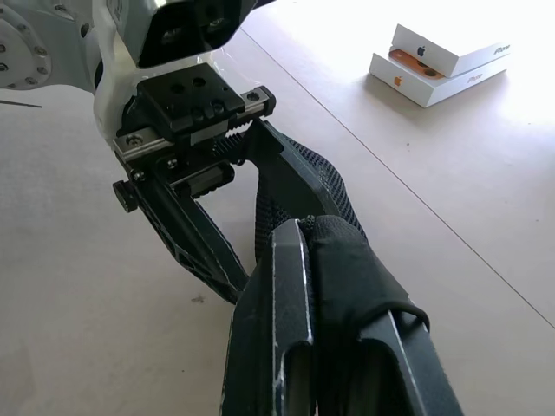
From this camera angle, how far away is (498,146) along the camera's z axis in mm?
341

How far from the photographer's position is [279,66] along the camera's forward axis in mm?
424

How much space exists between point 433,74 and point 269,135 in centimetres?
28.9

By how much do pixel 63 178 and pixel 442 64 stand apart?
38.8 cm

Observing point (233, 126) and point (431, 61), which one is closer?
point (233, 126)

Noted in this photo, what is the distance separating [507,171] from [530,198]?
3.4cm

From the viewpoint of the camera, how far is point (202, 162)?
0.16 m

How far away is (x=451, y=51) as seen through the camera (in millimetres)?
351

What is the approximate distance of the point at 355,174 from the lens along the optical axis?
1.026 feet

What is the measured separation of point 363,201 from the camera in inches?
11.53

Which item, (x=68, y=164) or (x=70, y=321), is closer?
(x=70, y=321)

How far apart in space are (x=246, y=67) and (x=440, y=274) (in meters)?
0.32

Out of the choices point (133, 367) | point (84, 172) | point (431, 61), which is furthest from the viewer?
point (431, 61)

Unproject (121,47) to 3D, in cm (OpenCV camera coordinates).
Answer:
(-6.1, -6.5, 13.7)

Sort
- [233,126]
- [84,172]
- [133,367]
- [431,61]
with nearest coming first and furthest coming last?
[233,126]
[133,367]
[84,172]
[431,61]

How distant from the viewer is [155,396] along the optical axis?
19.4cm

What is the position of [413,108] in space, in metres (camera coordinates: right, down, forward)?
(0.154, -0.110, 0.377)

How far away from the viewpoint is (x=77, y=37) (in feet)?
0.60

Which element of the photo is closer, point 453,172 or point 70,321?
point 70,321

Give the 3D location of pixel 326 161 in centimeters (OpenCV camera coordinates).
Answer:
(3.0, -2.7, 19.6)

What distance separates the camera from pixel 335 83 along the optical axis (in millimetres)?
403

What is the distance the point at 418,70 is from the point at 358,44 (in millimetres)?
121

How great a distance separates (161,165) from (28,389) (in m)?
0.16
